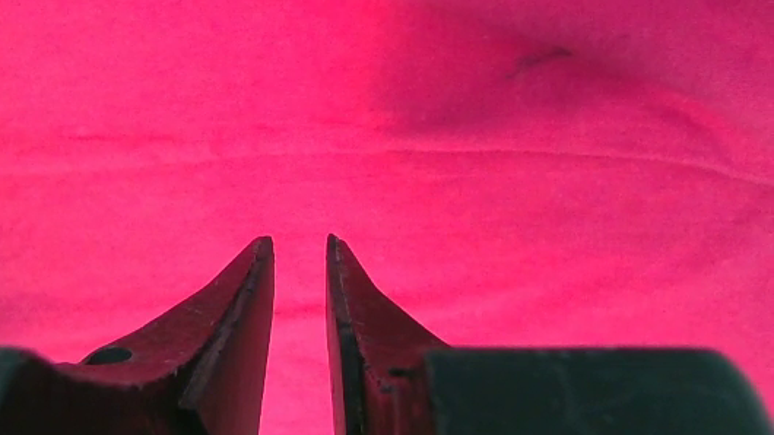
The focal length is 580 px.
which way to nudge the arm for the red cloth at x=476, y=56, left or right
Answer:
Right
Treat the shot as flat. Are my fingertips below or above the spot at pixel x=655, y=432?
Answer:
Above
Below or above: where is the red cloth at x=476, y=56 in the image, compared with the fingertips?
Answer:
Above
